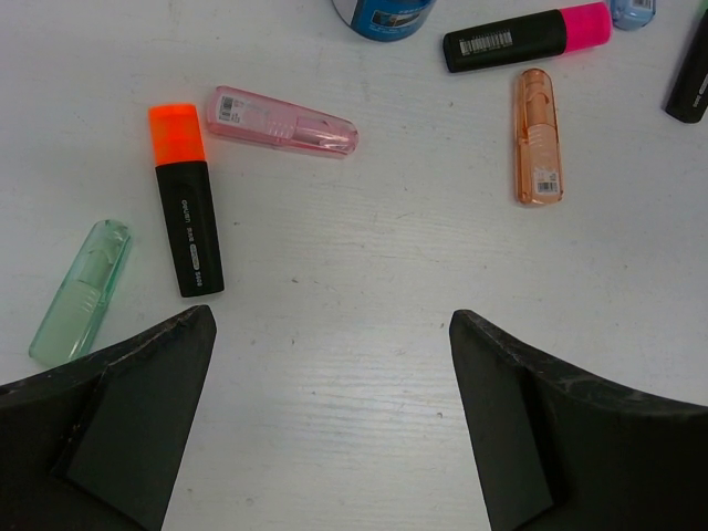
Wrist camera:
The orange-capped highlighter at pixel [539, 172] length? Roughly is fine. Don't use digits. eight centimetres
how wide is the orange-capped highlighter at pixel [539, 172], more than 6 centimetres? no
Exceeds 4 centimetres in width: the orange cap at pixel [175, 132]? no
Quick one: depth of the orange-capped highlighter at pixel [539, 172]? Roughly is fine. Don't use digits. twenty-six centimetres
